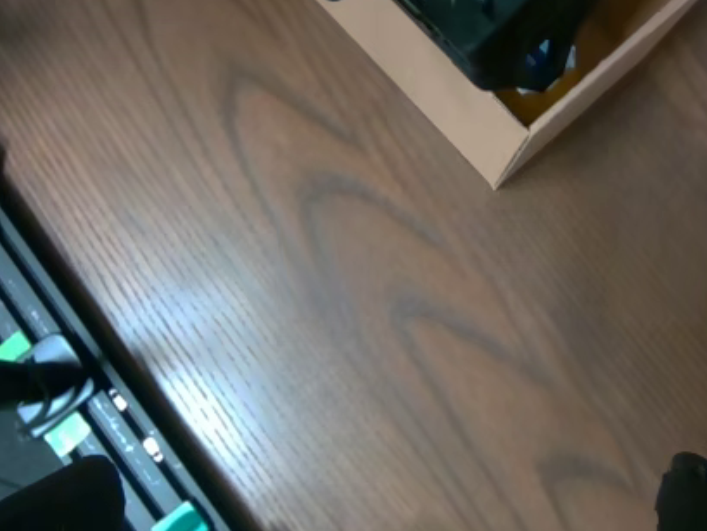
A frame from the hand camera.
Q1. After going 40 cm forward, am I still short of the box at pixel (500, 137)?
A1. no

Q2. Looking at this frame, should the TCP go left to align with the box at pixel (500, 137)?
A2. no

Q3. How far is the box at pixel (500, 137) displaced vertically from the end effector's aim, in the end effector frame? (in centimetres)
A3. up: 2.4 cm

